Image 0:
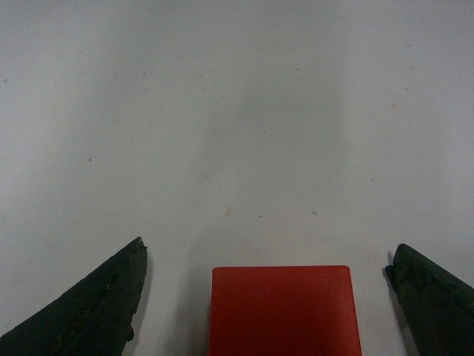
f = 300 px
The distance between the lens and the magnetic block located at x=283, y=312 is seven centimetres.
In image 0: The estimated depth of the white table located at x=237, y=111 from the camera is fourteen centimetres.
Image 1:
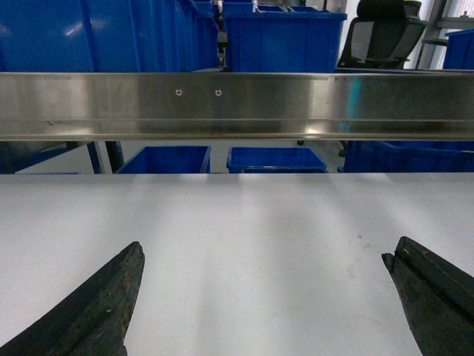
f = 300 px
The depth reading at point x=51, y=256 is thirty-six centimetres.
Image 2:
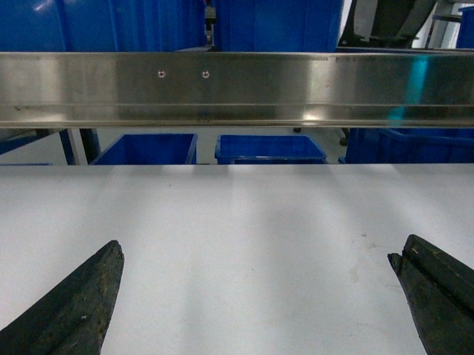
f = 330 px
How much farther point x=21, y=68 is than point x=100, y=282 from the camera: thirty-three centimetres.
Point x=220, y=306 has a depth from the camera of thirty-one centimetres.
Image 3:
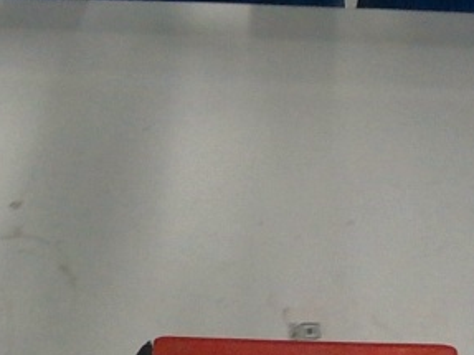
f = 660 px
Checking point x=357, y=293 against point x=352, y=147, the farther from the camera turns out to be point x=352, y=147.
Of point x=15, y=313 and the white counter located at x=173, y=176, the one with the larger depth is the white counter located at x=173, y=176.
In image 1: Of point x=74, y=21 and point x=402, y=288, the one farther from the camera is point x=74, y=21.
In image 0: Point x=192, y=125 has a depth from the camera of fourteen centimetres.
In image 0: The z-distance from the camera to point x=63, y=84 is sixteen centimetres.
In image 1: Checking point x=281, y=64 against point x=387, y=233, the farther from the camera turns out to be point x=281, y=64.
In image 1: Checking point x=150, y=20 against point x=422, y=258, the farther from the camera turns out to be point x=150, y=20.
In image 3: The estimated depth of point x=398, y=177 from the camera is thirty-five centimetres.
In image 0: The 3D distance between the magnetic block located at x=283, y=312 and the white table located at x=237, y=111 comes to ten centimetres.
